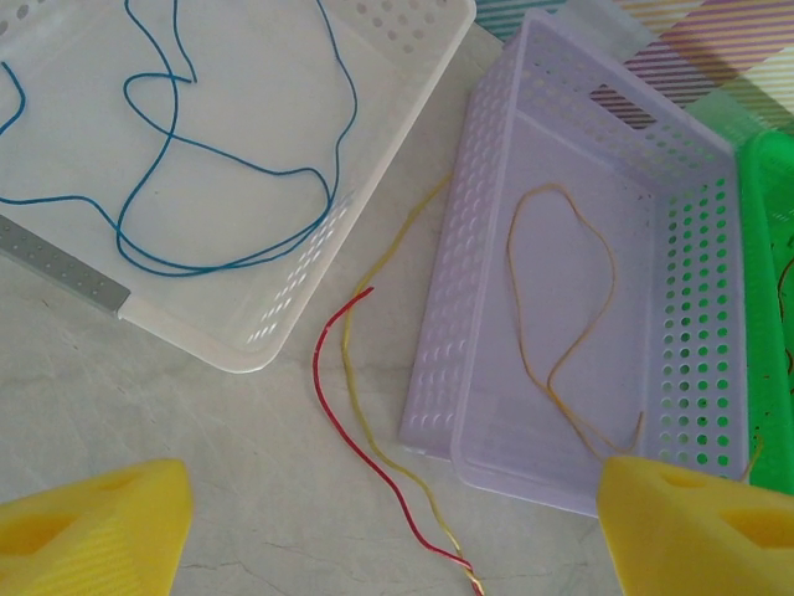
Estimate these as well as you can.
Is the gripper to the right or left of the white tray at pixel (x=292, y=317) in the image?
right

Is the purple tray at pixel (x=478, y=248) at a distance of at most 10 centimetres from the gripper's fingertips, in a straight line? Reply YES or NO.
NO.

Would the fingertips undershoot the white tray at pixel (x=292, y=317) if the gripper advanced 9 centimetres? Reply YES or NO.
YES.

